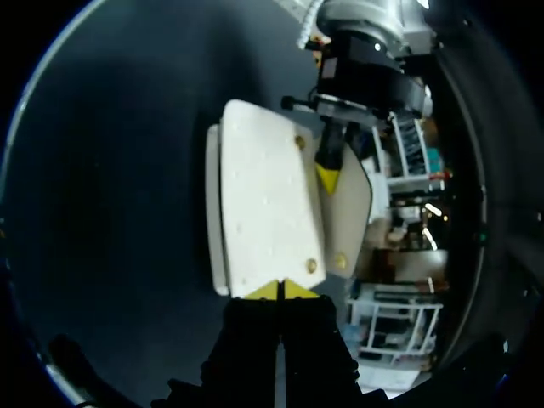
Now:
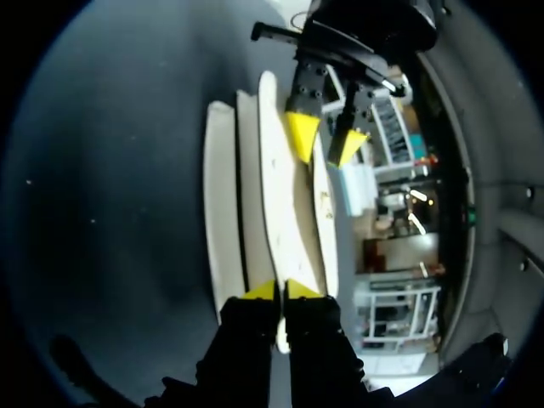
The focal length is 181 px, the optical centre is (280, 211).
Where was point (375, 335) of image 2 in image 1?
[373, 345]
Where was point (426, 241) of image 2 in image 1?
[436, 257]
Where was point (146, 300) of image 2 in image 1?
[164, 246]
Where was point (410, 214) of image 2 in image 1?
[425, 228]
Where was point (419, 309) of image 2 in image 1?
[419, 325]
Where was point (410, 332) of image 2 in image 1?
[407, 347]
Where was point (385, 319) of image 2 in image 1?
[385, 330]
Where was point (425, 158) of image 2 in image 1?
[440, 173]
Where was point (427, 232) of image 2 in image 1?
[438, 248]
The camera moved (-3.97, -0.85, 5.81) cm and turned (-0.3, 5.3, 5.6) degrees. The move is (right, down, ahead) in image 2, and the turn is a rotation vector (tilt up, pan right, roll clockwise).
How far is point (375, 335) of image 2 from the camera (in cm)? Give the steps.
In image 1: (373, 345)
Lens distortion: too large to triangulate
Depth ≈ 291.4 cm
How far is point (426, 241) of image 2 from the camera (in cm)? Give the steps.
In image 1: (436, 257)
Lens distortion: too large to triangulate
Depth ≈ 281.1 cm
